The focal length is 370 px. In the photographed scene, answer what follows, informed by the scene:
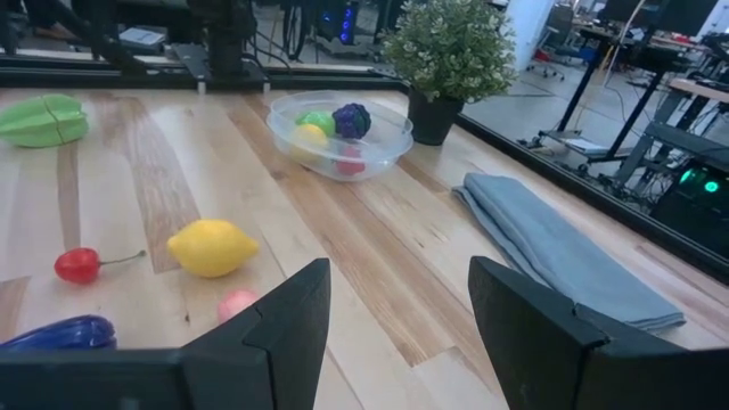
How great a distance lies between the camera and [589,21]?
9.659 ft

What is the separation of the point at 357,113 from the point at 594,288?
13.59 inches

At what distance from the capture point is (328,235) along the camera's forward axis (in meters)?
0.350

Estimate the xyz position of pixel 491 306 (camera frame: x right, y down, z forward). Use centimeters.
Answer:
(3.1, 2.5, 9.2)

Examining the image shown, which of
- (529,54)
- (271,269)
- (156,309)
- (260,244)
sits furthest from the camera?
(529,54)

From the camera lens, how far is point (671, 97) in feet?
8.692

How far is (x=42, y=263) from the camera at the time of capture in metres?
0.260

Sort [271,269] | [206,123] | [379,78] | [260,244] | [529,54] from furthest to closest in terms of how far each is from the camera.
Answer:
1. [529,54]
2. [379,78]
3. [206,123]
4. [260,244]
5. [271,269]

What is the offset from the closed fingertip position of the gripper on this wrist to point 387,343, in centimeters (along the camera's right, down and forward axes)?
(0.5, 7.8, 15.2)

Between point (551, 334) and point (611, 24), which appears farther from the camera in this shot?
point (611, 24)

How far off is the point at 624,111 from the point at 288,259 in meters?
3.996

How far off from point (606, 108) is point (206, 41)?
388.4cm

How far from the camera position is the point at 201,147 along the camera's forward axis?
17.41 inches

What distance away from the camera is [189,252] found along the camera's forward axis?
258mm

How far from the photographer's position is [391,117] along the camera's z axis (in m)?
0.566

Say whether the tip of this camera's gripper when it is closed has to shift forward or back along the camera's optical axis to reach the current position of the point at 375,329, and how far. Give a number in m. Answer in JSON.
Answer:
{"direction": "forward", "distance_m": 0.161}

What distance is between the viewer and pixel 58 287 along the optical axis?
24.7 cm

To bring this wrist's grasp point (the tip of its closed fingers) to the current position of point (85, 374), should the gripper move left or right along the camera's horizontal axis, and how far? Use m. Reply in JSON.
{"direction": "left", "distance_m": 0.037}

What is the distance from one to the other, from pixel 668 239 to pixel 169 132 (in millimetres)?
640

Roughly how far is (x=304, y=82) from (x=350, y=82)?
10.0 centimetres

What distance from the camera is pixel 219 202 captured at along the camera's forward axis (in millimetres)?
359

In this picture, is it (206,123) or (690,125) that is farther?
(690,125)

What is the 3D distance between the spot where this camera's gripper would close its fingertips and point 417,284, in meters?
0.217

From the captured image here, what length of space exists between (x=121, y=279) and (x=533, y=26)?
15.211ft

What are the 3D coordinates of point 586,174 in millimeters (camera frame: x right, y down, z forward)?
(1776, -262, 2980)

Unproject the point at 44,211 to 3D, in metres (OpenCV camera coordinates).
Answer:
(-0.265, 0.003, 0.303)

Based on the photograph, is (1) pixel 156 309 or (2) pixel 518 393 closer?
(2) pixel 518 393
